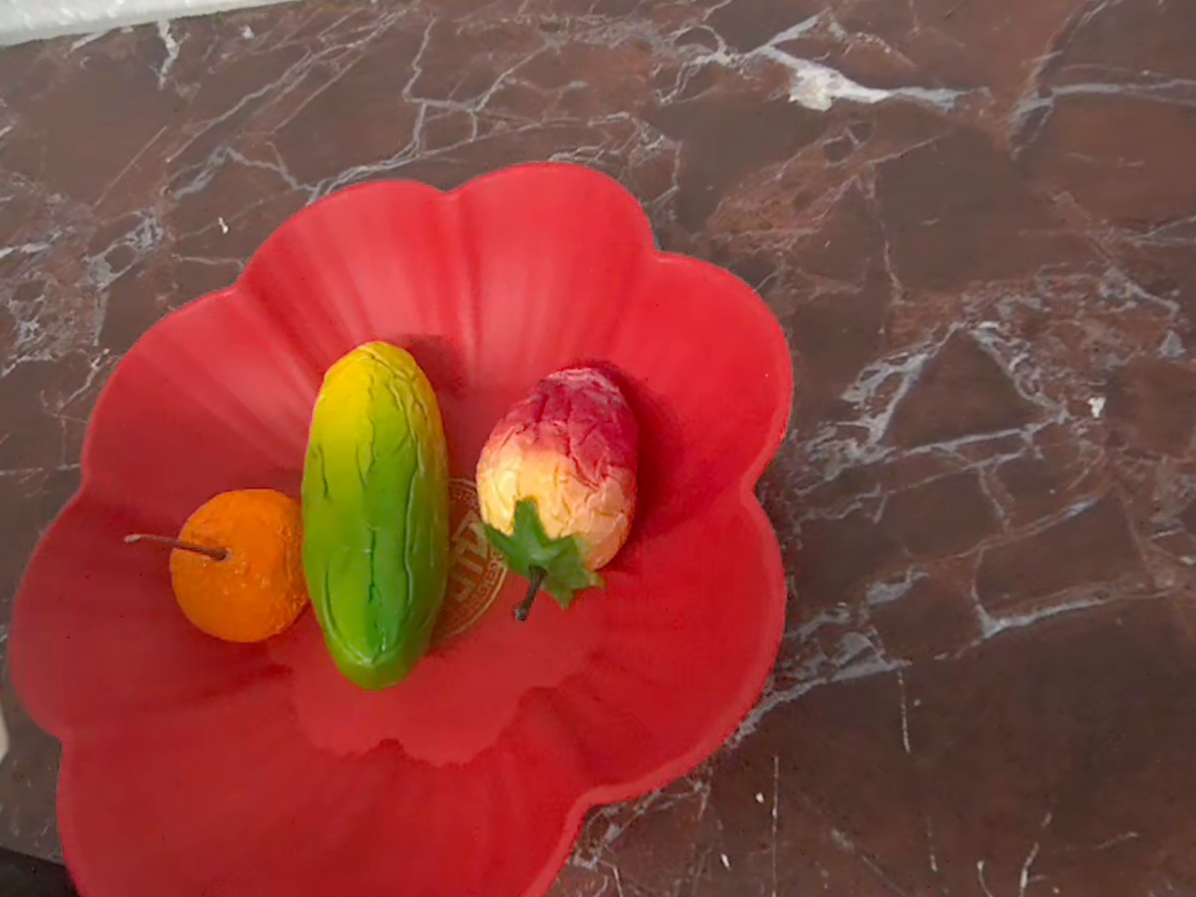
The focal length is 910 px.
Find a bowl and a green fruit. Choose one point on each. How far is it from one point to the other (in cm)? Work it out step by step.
Bowl: pixel (375, 820), depth ≈ 27.2 cm
Green fruit: pixel (375, 479), depth ≈ 28.6 cm
Difference across the image ≈ 9.5 cm
Depth difference = 28.6 - 27.2 = 1.4 cm
Distance = √(difference across the image² + depth difference²) = √(9.5² + 1.4²) = 9.6 cm
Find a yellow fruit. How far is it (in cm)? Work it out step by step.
Pixel: (241, 597)
Edge pixels: (230, 492), (243, 641)
Apparent size = √((243 - 230)² + (641 - 492)²) = 150 px
Physical size ≈ 4.8 cm
Depth = focal length · physical size / apparent size = 910 · 4.8 / 150 = 29.1 cm
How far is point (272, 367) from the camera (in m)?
0.354
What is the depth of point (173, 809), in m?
0.272
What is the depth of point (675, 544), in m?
0.273
